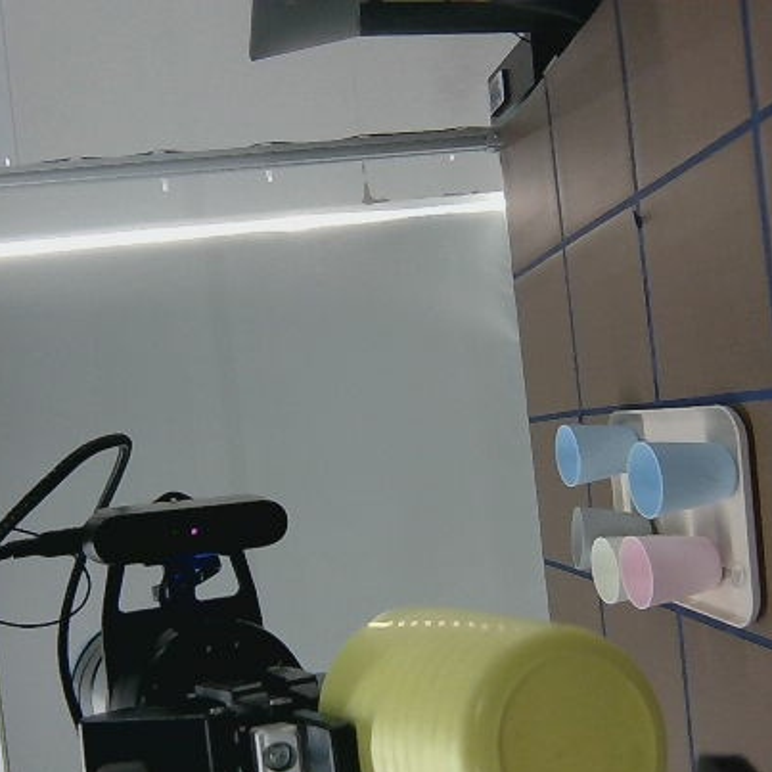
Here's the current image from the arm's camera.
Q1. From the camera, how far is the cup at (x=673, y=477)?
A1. 85.1 cm

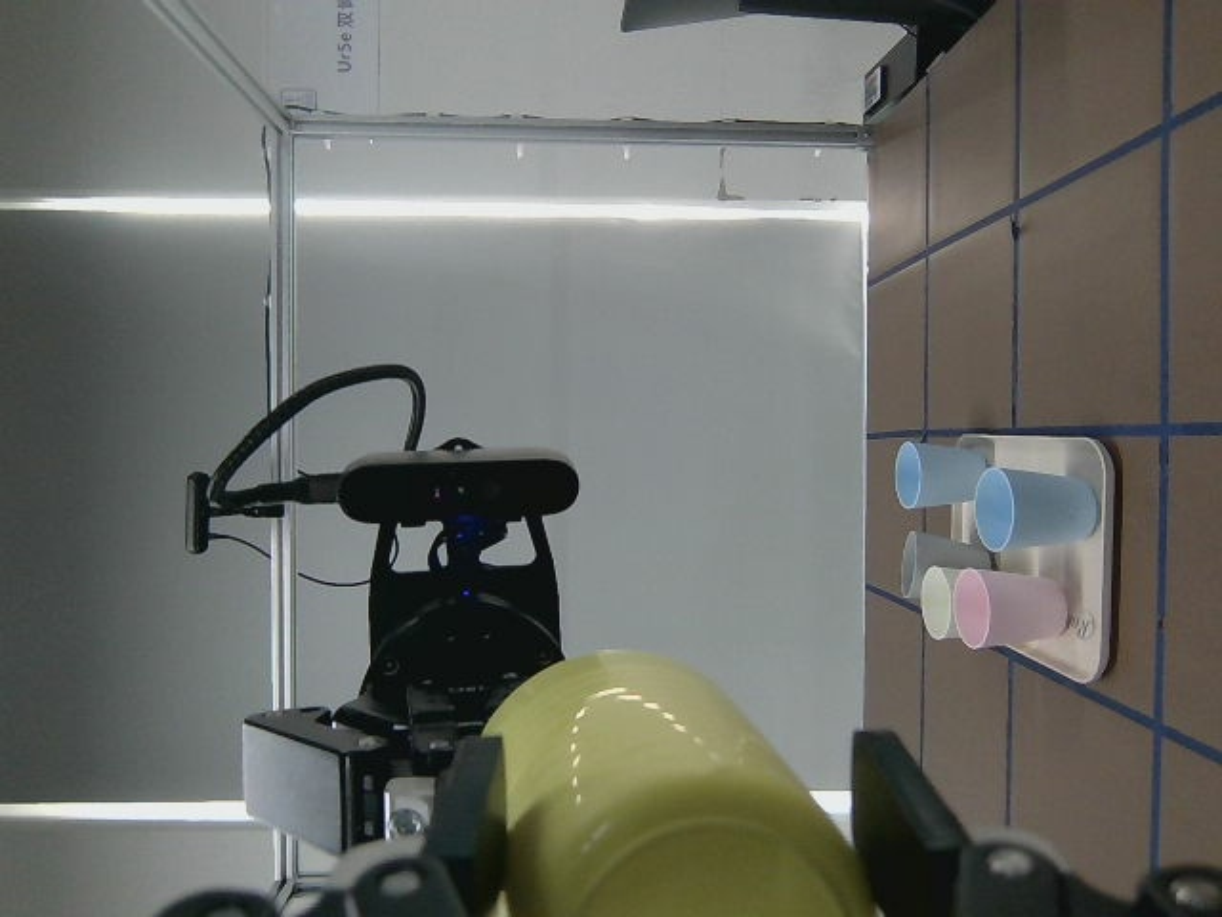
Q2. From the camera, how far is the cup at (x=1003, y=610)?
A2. 81.9 cm

